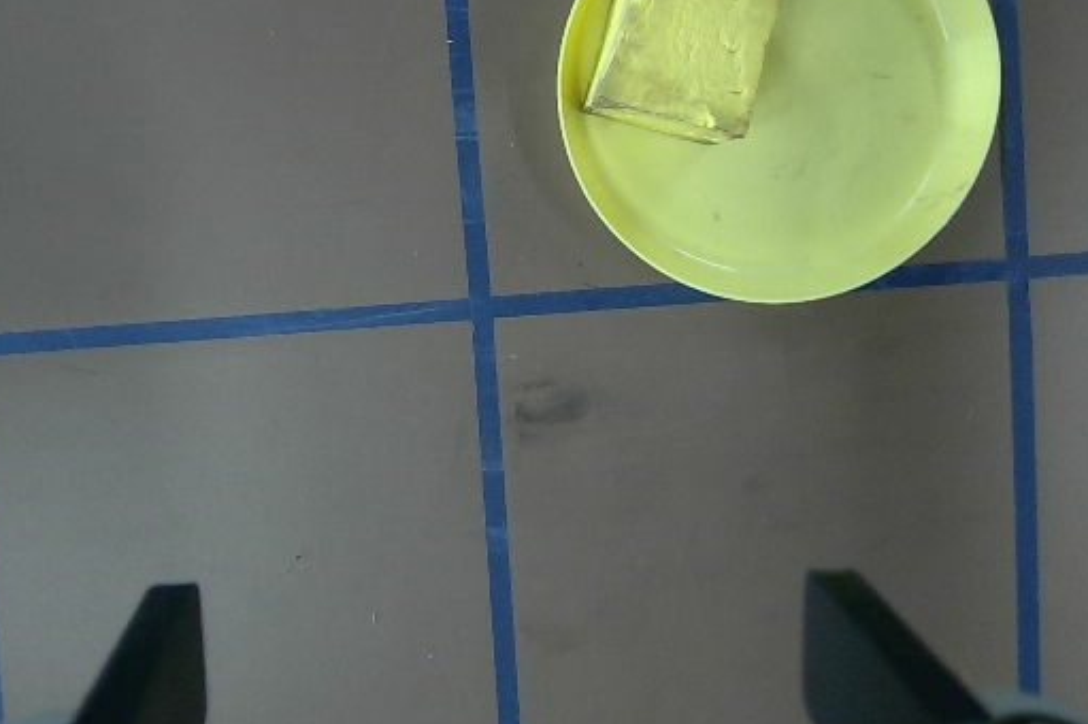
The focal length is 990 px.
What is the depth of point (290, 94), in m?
0.442
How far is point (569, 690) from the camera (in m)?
0.457
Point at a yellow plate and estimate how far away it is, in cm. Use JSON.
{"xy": [859, 156], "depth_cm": 43.1}
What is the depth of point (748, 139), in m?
0.433
